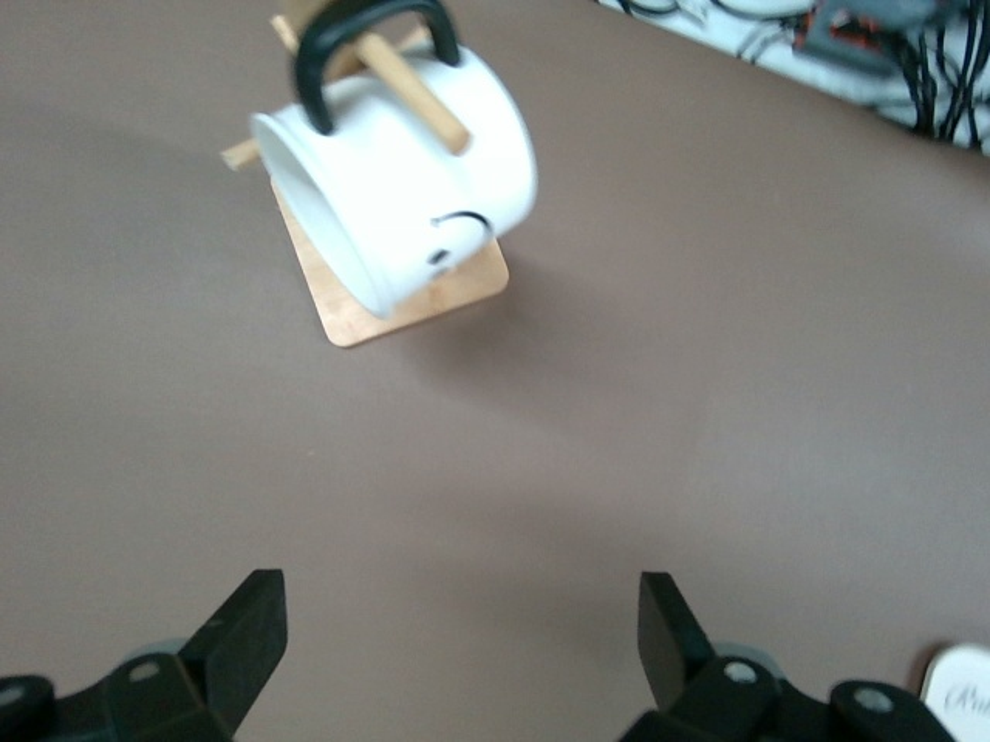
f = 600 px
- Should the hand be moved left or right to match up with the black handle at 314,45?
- left
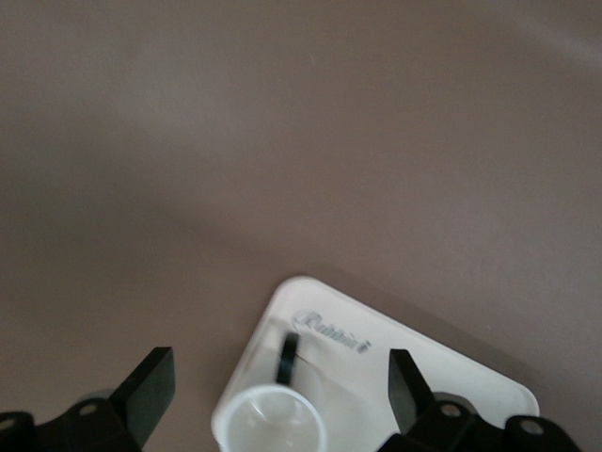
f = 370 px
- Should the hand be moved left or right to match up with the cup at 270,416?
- left
